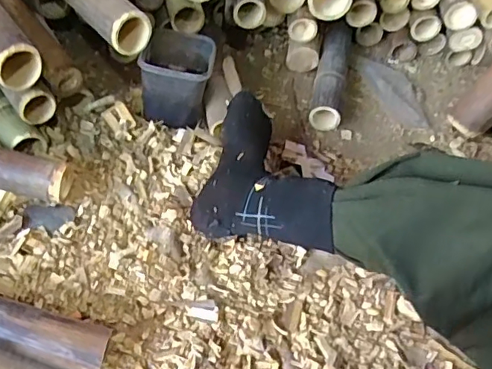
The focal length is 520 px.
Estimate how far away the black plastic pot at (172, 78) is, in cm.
85.2
